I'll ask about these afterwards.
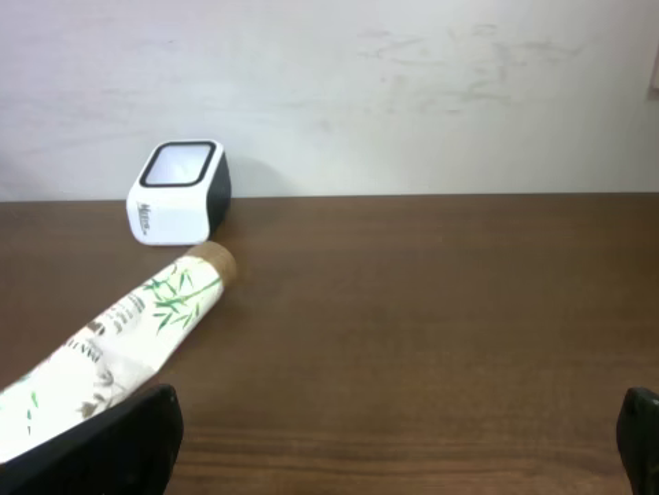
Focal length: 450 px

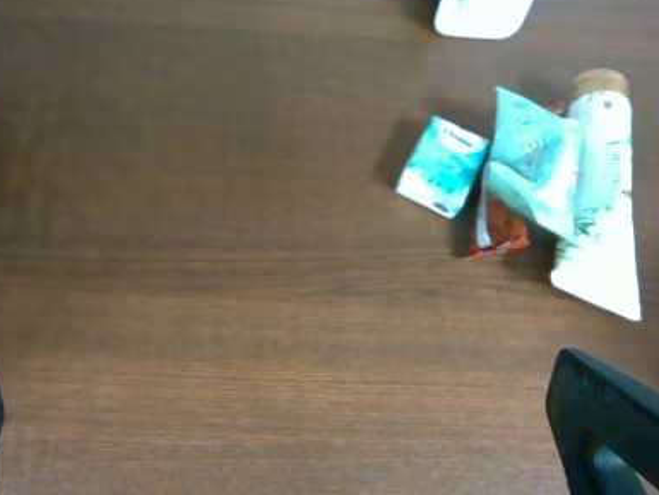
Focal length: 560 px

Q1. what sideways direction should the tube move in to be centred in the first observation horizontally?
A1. right

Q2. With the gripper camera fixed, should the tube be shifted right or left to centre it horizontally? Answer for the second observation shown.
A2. left

